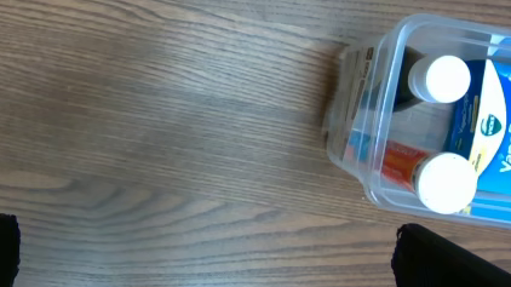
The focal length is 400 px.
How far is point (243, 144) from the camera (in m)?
0.346
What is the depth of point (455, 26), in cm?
25.6
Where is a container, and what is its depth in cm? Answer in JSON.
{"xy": [363, 121], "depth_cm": 27.4}
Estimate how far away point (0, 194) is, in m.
0.324
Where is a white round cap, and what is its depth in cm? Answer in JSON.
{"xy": [447, 176], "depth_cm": 21.7}
